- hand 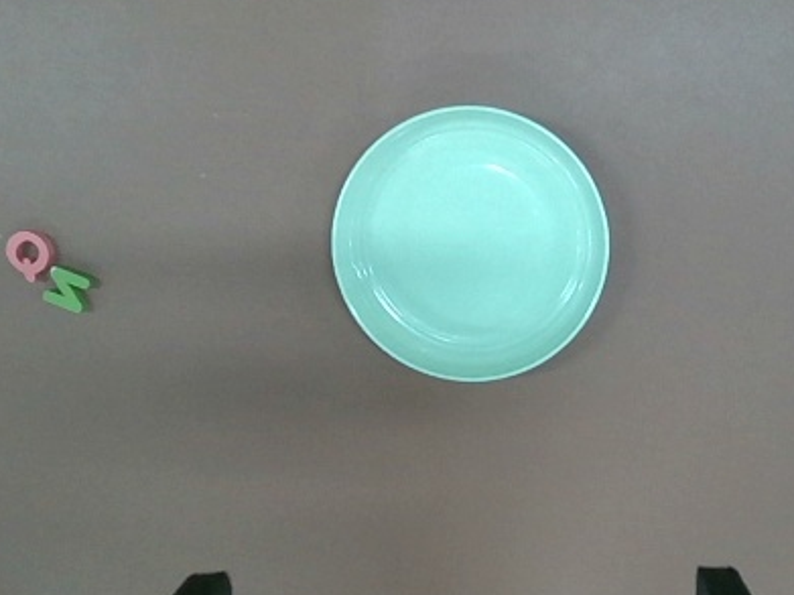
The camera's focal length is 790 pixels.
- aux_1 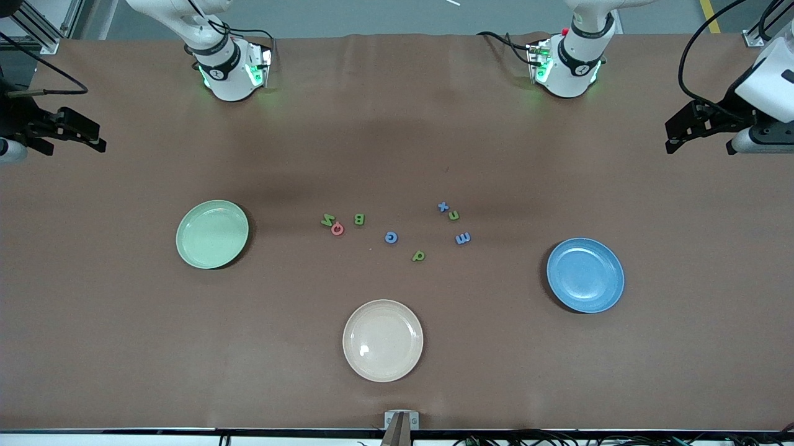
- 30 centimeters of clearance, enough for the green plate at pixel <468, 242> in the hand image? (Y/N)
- Y
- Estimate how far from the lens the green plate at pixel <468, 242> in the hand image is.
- 58.0 centimeters
